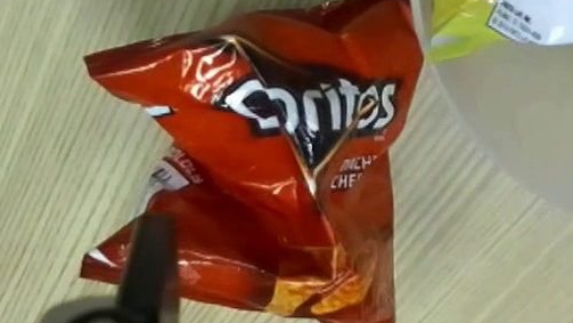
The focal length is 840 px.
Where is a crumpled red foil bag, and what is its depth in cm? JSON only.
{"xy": [295, 176], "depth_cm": 27.6}
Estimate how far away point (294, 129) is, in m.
0.268
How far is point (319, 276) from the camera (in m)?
0.276
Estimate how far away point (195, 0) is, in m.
0.318
